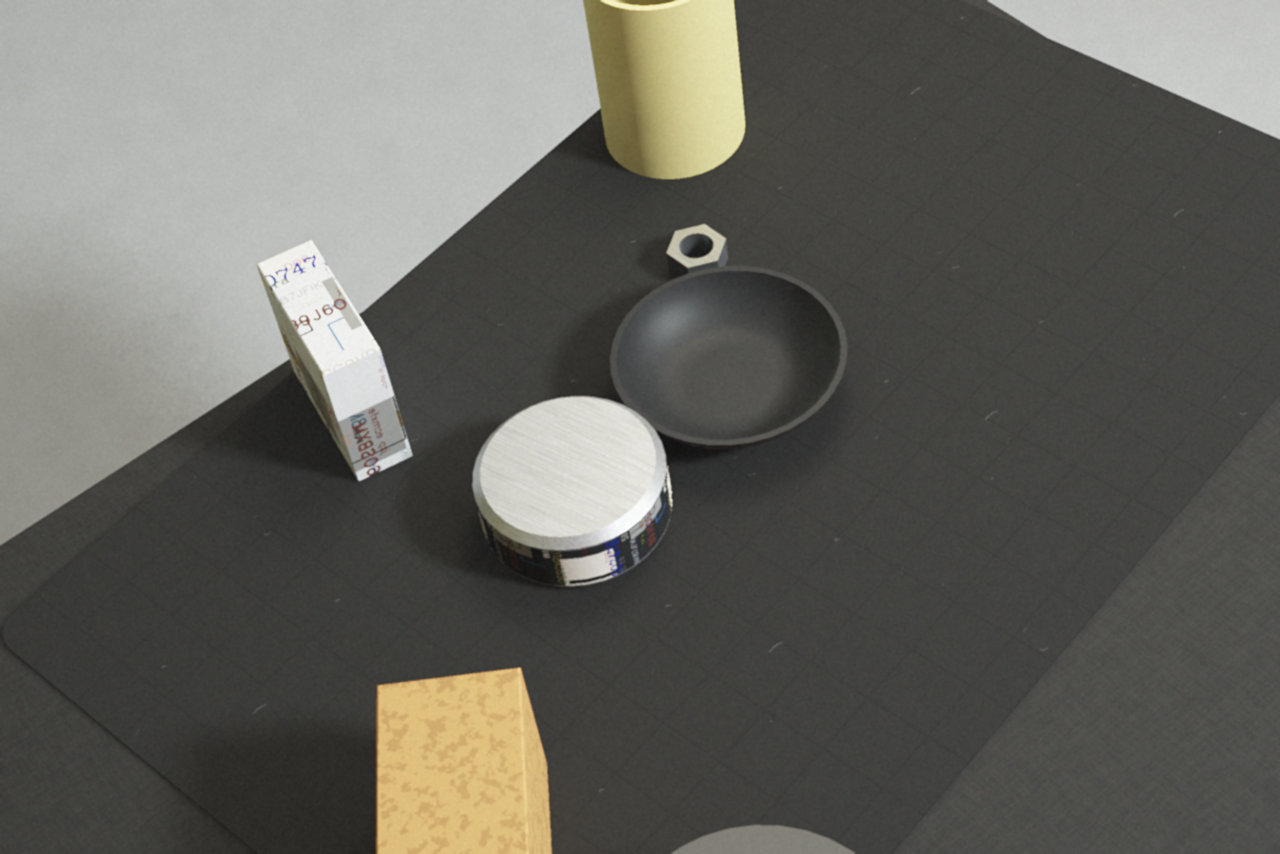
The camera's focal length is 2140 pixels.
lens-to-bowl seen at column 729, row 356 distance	100.1 centimeters
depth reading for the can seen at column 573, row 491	92.1 centimeters
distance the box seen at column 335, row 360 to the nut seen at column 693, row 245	20.7 centimeters
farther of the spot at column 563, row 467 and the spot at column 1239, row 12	The spot at column 1239, row 12
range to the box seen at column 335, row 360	92.9 centimeters
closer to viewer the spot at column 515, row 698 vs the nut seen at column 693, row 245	The spot at column 515, row 698
